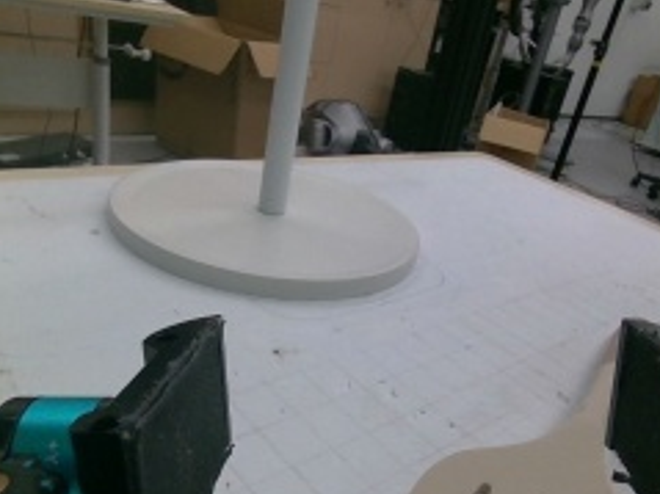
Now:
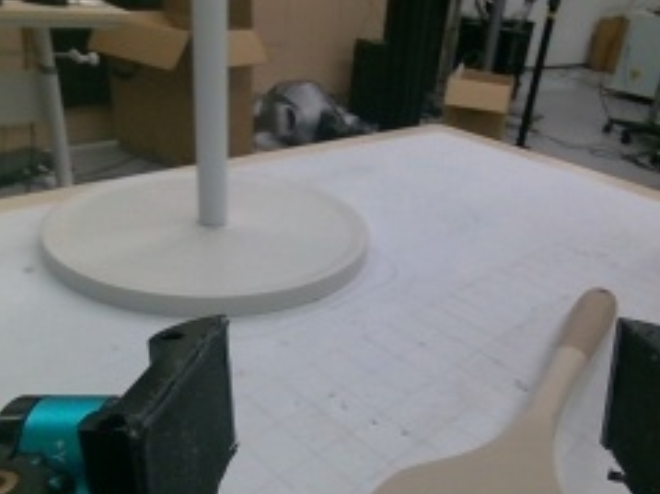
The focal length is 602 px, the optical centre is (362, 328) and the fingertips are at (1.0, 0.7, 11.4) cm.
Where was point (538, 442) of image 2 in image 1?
[584, 446]
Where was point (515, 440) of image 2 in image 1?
[560, 442]
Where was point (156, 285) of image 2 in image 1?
[215, 260]
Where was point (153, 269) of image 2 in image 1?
[214, 245]
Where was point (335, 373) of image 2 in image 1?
[385, 363]
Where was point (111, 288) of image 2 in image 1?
[175, 257]
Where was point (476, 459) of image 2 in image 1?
[525, 453]
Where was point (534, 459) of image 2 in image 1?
[580, 460]
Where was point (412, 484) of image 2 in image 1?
[464, 468]
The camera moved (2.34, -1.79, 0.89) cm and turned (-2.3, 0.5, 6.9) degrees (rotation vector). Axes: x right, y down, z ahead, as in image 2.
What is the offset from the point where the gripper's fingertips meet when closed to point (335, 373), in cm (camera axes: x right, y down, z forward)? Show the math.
Same point in image 1: (385, 363)
Lens distortion: small
Without the rotation = (385, 363) rotated by (2.3, -0.5, -6.9) degrees = (382, 336)
Parallax in x = 382 - 335 = 47 px
Pixels from centre = 382 - 362 = 20 px
Depth = (focal length · move right - pixels from centre · move ahead) / parallax = (602 · 2.34 - 20 · 0.89) / 47 = (1408.68 - 17.8) / 47 = 1390.88 / 47 = 29.6 cm
Right of the camera = (x - centre x) · depth / focal length = (335 - 362) · 29.6 / 602 = -1.3 cm
Down from the camera = (y - centre y) · depth / focal length = (373 - 328) · 29.6 / 602 = 2.2 cm
From the fingertips = (right, down, depth) - fingertips = (-1.3, 2.2, 29.6) - (1.0, 0.7, 11.4) = (-2.3, 1.5, 18.2) cm
Between the fingers? no
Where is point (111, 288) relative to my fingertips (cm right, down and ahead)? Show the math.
Same point in image 1: (175, 257)
Lens distortion: small
Without the rotation = (175, 257) rotated by (2.3, -0.5, -6.9) degrees = (160, 256)
Parallax in x = 160 - 111 = 49 px
Pixels from centre = 160 - 362 = -202 px
Depth = (focal length · move right - pixels from centre · move ahead) / parallax = (602 · 2.34 - (-202) · 0.89) / 49 = (1408.68 - (-179.78)) / 49 = 1588.46 / 49 = 32.4 cm
Right of the camera = (x - centre x) · depth / focal length = (111 - 362) · 32.4 / 602 = -13.5 cm
Down from the camera = (y - centre y) · depth / focal length = (288 - 328) · 32.4 / 602 = -2.2 cm
From the fingertips = (right, down, depth) - fingertips = (-13.5, -2.2, 32.4) - (1.0, 0.7, 11.4) = (-14.5, -2.9, 21.0) cm
Between the fingers? no
